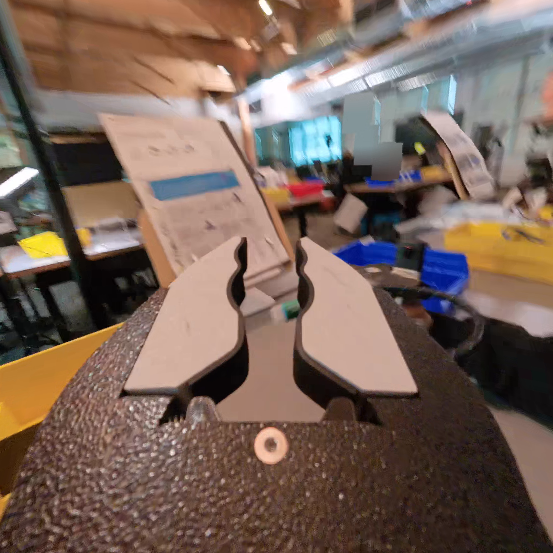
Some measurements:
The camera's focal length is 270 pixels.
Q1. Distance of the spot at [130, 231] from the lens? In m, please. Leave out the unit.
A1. 2.02

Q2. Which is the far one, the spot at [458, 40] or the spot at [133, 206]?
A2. spot at [458, 40]

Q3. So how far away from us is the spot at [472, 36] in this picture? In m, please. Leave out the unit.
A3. 4.36

